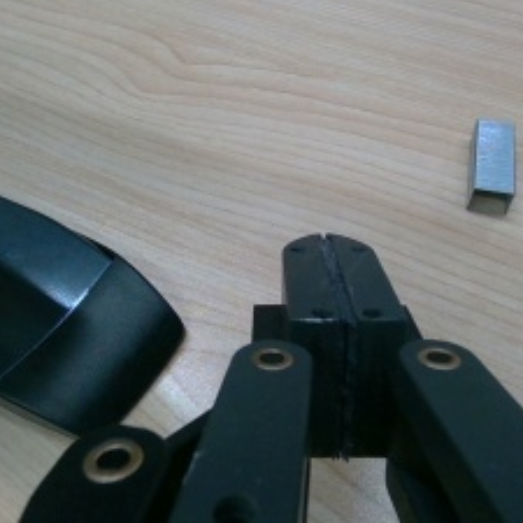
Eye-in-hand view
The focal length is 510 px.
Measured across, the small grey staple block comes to 0.014 m.
